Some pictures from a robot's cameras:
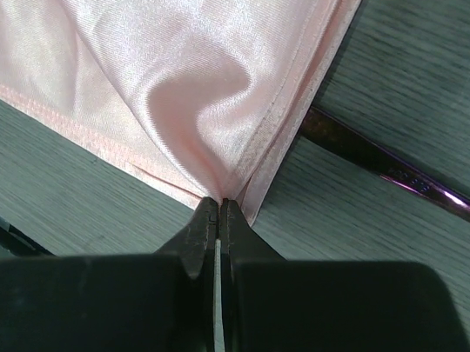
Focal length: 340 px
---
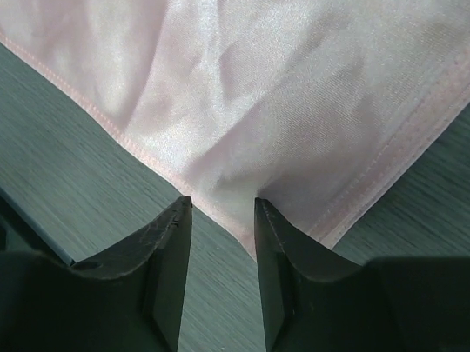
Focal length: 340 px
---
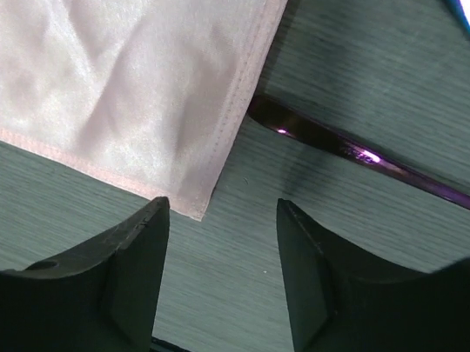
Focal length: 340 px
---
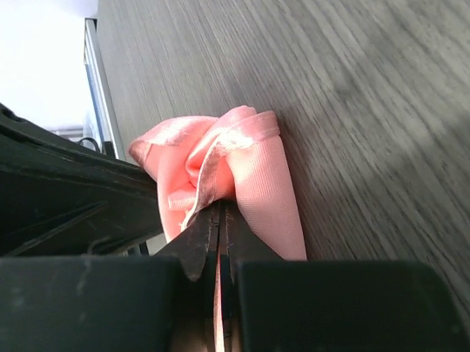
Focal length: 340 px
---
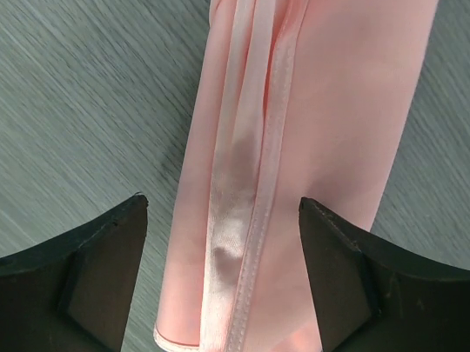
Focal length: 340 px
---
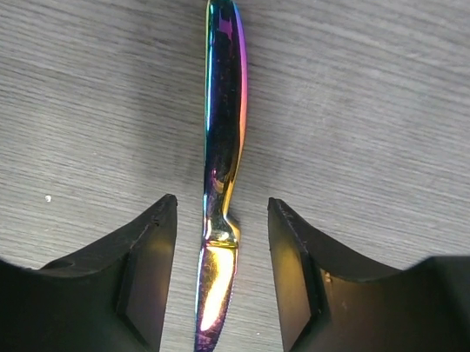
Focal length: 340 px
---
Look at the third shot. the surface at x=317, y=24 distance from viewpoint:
11.2 cm
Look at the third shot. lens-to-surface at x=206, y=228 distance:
17.5 cm
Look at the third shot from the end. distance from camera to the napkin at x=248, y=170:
11.1 cm
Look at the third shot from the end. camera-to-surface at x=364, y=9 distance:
8.3 cm
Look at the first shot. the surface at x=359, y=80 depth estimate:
10.6 cm
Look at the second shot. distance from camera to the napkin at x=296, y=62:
12.0 cm
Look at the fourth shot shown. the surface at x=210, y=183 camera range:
11.9 cm
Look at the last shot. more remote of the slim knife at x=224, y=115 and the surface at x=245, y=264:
The surface at x=245, y=264
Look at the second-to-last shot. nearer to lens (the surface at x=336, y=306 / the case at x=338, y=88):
The surface at x=336, y=306
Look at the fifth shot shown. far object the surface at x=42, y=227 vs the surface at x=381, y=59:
The surface at x=42, y=227
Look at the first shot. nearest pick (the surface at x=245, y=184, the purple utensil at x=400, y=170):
The purple utensil at x=400, y=170
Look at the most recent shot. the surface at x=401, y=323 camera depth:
4.2 cm
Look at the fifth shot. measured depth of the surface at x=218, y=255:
14.8 cm
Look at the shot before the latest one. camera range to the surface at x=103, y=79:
15.1 cm
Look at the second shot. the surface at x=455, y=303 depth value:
3.3 cm
